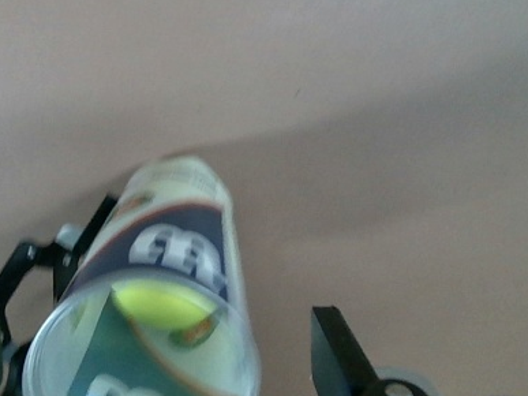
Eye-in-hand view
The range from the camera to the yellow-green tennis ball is 183 millimeters.
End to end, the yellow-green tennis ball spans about 34 millimeters.
